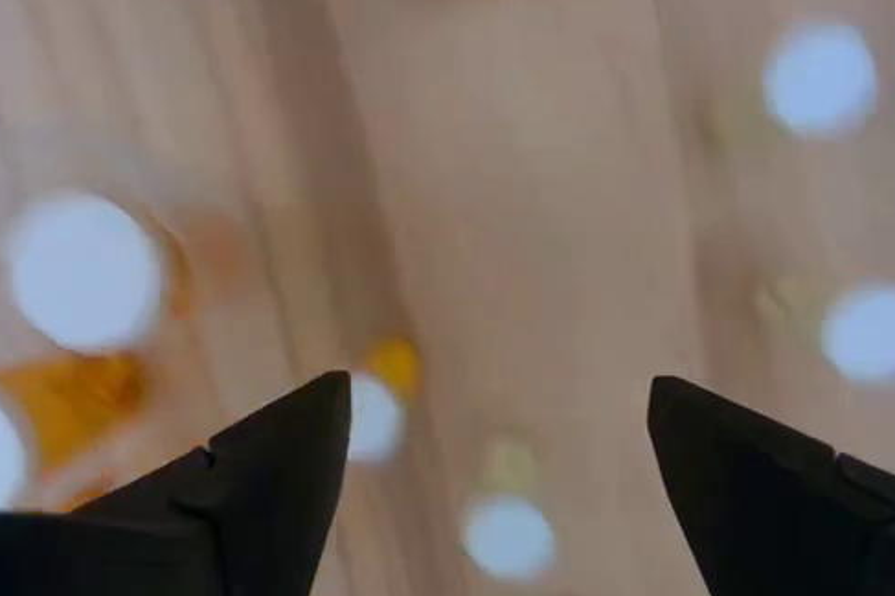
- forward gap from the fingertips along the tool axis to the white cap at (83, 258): 6 centimeters.
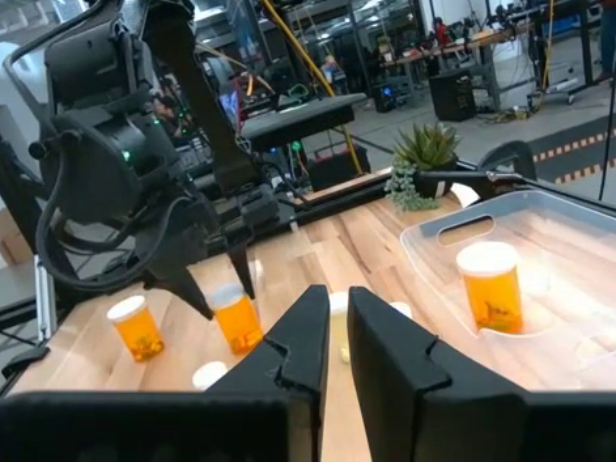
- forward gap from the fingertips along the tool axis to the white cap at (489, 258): 22 centimeters.
